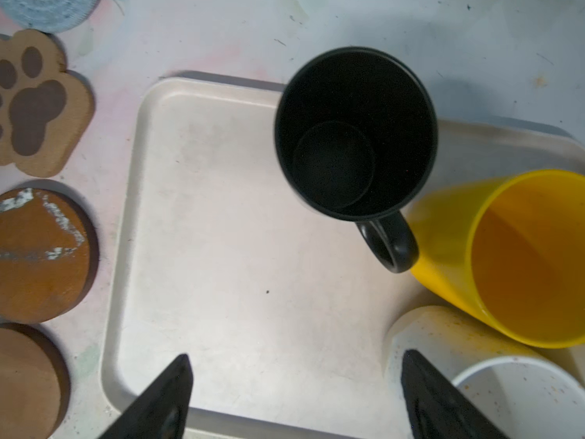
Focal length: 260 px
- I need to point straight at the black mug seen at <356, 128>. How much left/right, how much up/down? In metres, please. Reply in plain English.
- In its own frame, the gripper should go toward the black mug seen at <356, 128> by 0.055 m right and 0.048 m up.
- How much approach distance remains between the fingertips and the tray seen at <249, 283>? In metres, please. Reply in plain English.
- Projected onto the approach axis, the distance from the fingertips to the tray comes to 0.119 m.
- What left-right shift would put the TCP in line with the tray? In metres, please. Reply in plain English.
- To line the gripper up with the tray, it needs to move 0.036 m left.
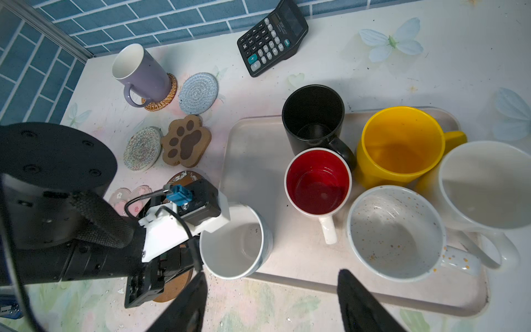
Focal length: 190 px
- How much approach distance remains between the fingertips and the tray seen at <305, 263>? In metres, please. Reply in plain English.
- Projected onto the approach axis, the distance from the fingertips to the tray comes to 0.138 m.
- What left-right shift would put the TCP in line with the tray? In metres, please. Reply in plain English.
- To line the gripper up with the tray, it needs to move 0.057 m right.
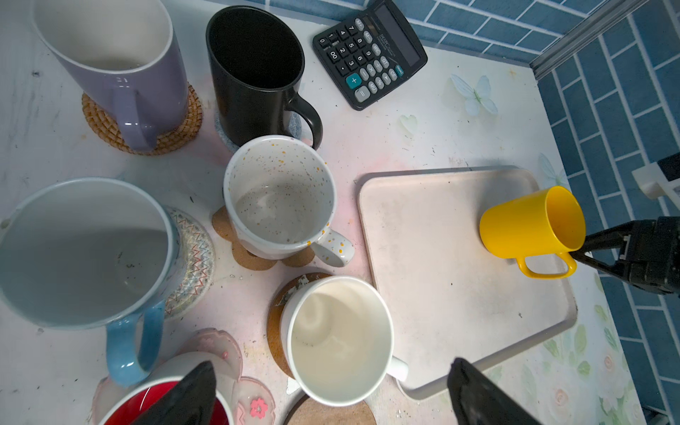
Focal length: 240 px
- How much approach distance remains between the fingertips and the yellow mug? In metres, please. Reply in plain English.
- Projected onto the approach axis, the distance from the fingertips to the yellow mug comes to 0.216 m.
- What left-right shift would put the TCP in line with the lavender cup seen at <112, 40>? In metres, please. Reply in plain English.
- To line the gripper up with the lavender cup seen at <112, 40>, it needs to move 0.202 m left.
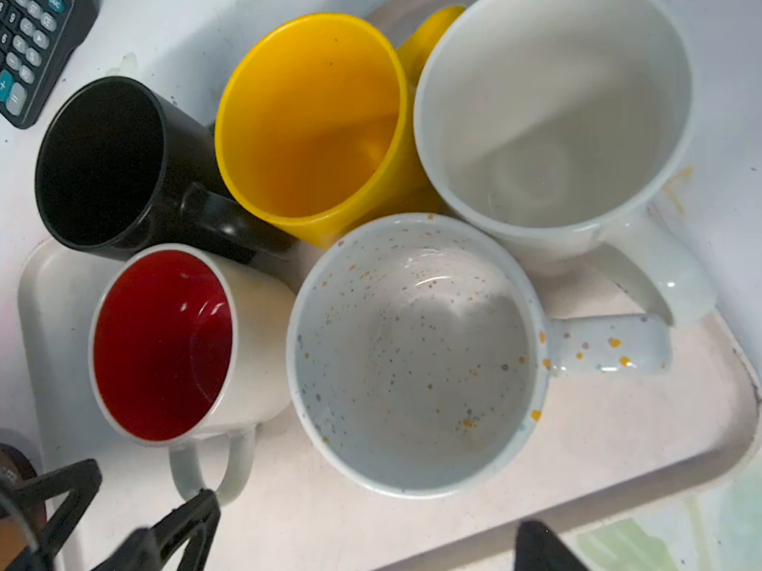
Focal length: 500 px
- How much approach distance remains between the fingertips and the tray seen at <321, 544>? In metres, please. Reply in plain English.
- Projected onto the approach axis, the distance from the fingertips to the tray comes to 0.112 m.
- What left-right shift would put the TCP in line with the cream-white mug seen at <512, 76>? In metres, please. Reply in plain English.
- To line the gripper up with the cream-white mug seen at <512, 76>, it needs to move 0.078 m right.
